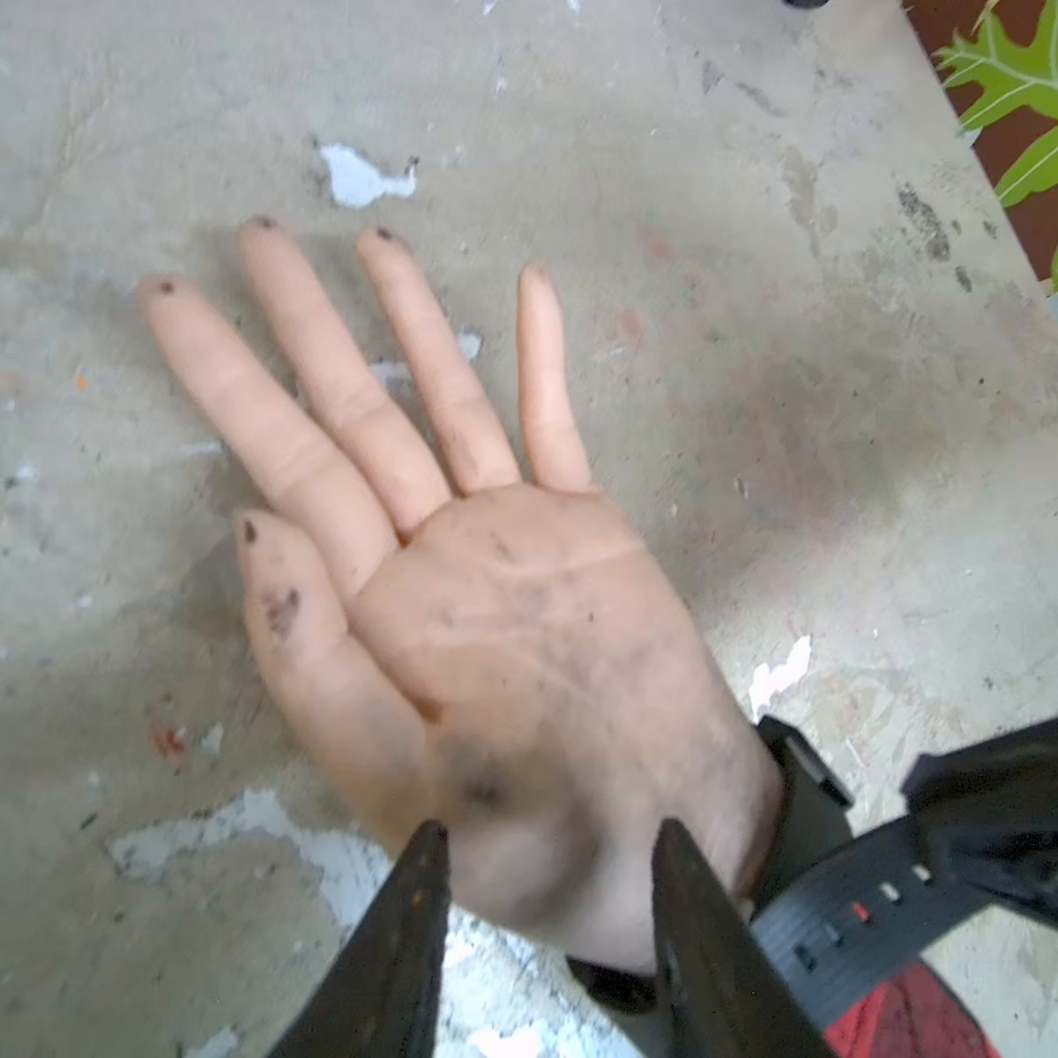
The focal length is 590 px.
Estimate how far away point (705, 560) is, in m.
0.217
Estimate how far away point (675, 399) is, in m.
0.233
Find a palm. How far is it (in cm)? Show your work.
Pixel: (490, 674)
Opposite edges: (266, 680), (621, 516)
Size in the image = sqrt((621 - 266)**2 + (680 - 516)**2) = 391 px
Actual size ~ 8.4 cm
Depth = focal length * actual size / size in the image = 590 * 8.4 / 391 = 12.7 cm
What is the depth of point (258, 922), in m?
0.125
